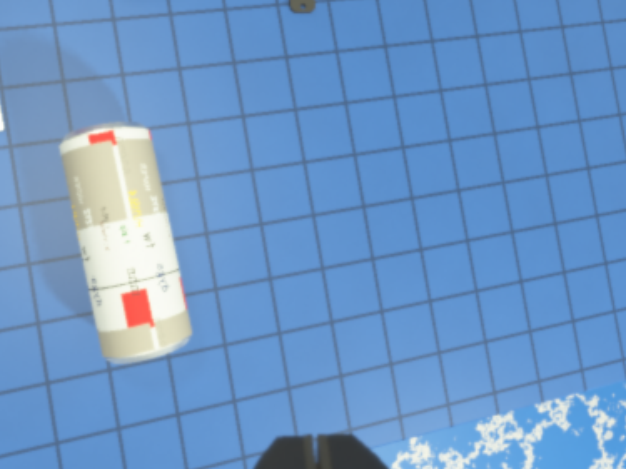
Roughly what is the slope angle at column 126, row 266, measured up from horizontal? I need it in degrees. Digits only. 4
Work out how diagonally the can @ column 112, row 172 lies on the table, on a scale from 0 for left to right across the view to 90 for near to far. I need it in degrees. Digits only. 78
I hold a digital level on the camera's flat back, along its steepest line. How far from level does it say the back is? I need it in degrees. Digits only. 16
